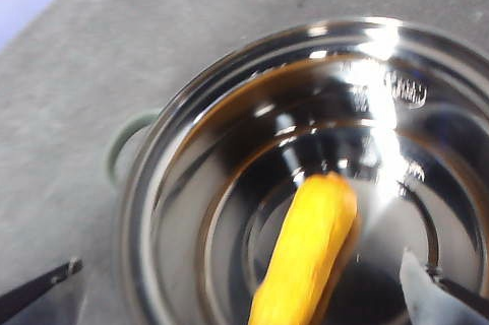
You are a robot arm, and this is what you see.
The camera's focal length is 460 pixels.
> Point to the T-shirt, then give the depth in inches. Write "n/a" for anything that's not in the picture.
n/a
> Give a pixel on the corn, and its distance along the optical axis in inches. Write "n/a" for anything that's not in the picture.
(306, 266), 11.0 in
